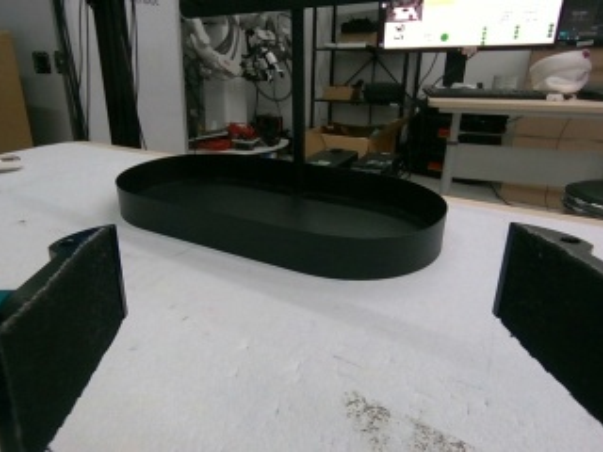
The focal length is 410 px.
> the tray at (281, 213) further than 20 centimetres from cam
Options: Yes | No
Yes
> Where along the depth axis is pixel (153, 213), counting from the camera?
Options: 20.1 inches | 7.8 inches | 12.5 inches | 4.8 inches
12.5 inches
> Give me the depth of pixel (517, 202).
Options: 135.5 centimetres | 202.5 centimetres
202.5 centimetres
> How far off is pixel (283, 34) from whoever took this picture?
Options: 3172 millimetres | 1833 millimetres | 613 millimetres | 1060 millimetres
3172 millimetres
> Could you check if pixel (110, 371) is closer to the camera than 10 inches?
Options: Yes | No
Yes
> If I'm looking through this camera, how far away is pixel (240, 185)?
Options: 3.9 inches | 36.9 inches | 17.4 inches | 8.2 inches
17.4 inches
